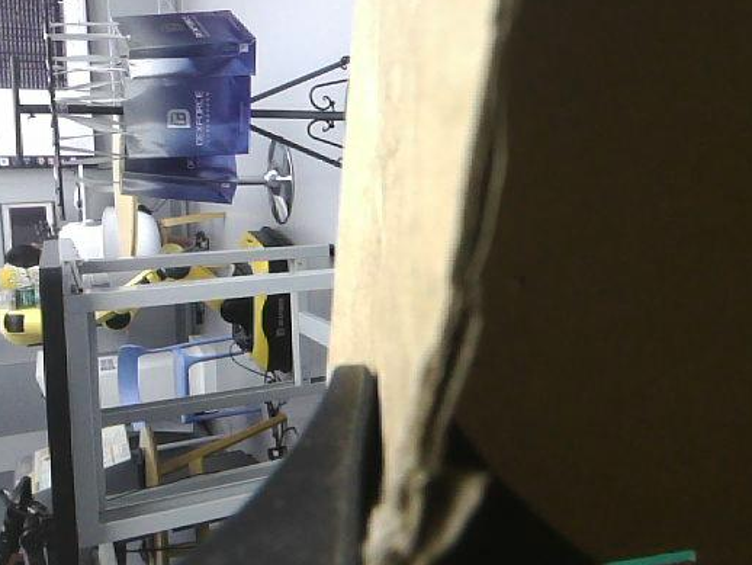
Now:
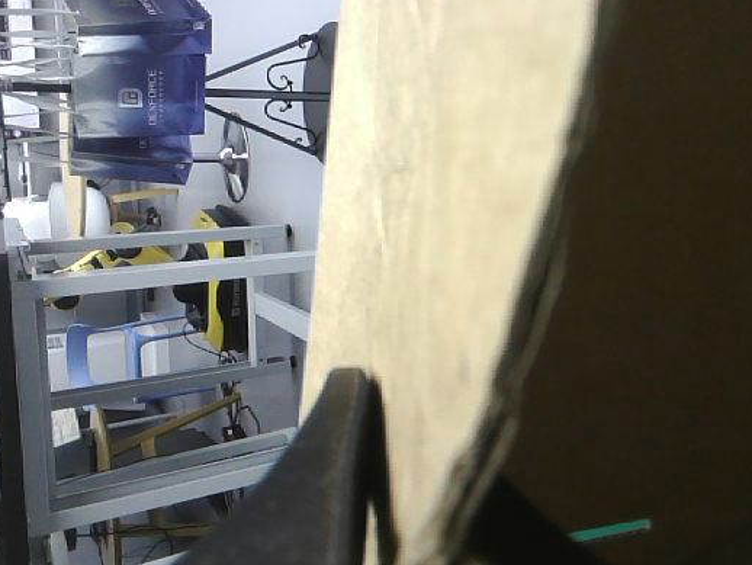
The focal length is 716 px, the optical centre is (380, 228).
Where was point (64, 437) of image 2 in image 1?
[115, 458]
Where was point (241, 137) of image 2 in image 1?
[285, 158]
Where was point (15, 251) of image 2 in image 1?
[68, 266]
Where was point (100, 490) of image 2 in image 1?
[148, 503]
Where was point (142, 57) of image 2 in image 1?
[190, 79]
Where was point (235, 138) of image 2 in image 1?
[280, 160]
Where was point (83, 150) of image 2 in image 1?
[134, 170]
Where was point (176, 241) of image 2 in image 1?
[223, 261]
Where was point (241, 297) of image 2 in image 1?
[286, 315]
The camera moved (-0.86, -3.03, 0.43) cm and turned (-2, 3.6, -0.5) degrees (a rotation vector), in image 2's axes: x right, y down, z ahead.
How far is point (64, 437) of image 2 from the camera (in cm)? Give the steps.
Same point in image 1: (115, 458)
Lens distortion: small
Corrected for the turn = (115, 458) rotated by (2, -3.6, 0.5) degrees = (64, 434)
Shift in y = 434 − 437 = -3 px, too small to triangulate
Depth ≈ 354.8 cm
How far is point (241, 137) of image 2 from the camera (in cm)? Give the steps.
Same point in image 1: (285, 158)
Lens distortion: small
Corrected for the turn = (285, 158) rotated by (2, -3.6, 0.5) degrees = (239, 131)
Shift in y = 131 − 137 = -6 px, too small to triangulate
Depth ≈ 345.5 cm
